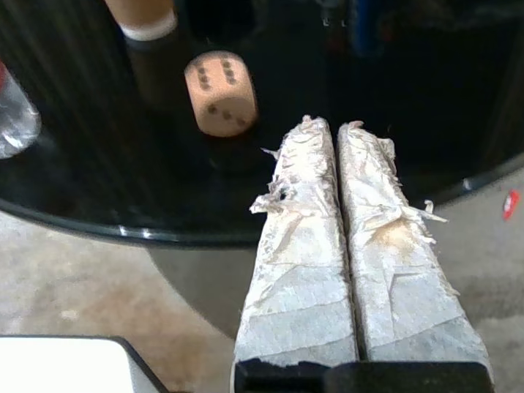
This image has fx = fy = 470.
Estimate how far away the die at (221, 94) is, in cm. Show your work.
Real span: about 7.3 cm
Endpoints: (211, 51), (232, 136)
Span in the image = sqrt((232 - 211)^2 + (136 - 51)^2) = 88 px
Distance = focal length * real span / span in the image = 470 * 7.3 / 88 = 39.0 cm
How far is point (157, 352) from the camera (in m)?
0.72
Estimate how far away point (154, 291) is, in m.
0.78
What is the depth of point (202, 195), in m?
0.37
